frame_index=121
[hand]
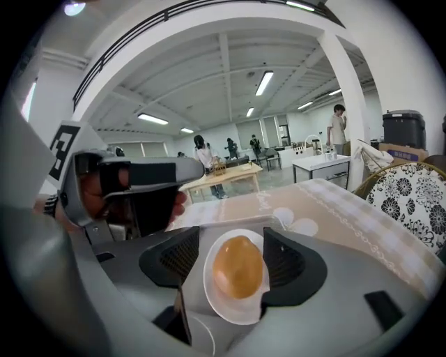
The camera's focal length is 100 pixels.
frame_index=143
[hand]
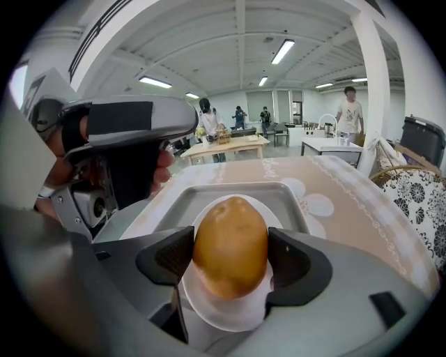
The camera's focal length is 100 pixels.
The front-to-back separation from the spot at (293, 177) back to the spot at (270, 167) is 0.07 meters.
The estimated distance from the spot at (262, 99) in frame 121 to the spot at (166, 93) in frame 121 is 3.53 meters.
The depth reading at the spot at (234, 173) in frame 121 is 1.71 meters.
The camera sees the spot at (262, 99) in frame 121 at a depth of 3.56 meters.
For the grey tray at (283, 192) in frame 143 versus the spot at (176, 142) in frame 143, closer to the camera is the grey tray at (283, 192) in frame 143.
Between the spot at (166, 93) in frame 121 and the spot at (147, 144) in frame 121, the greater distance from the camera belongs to the spot at (147, 144) in frame 121.
